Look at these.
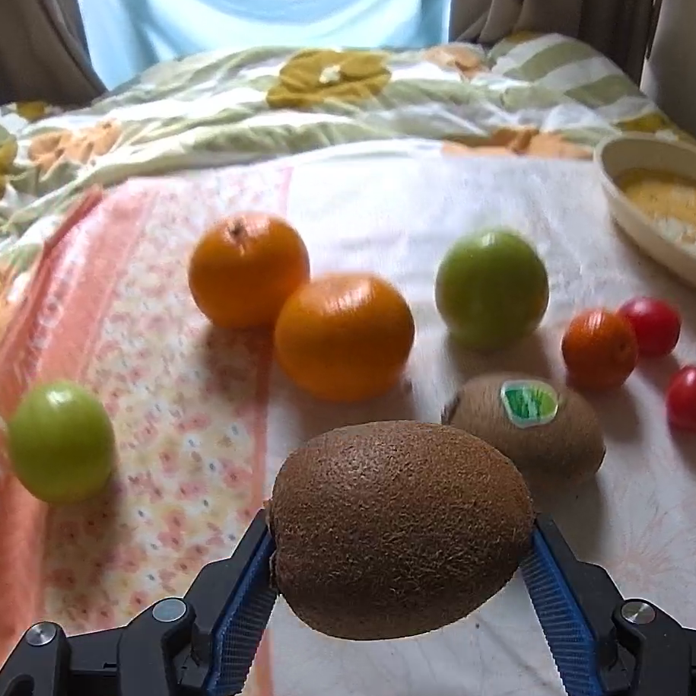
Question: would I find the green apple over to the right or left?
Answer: right

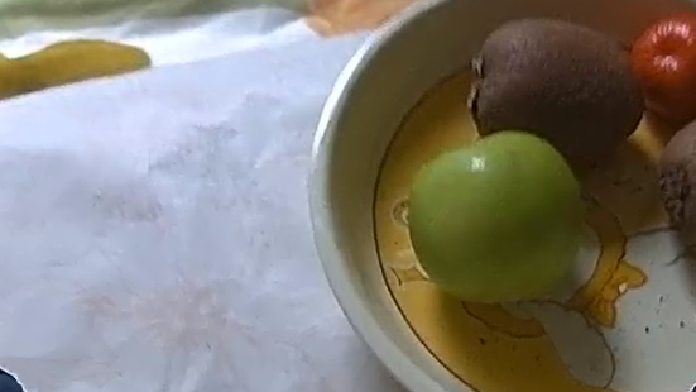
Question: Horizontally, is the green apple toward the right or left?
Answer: right

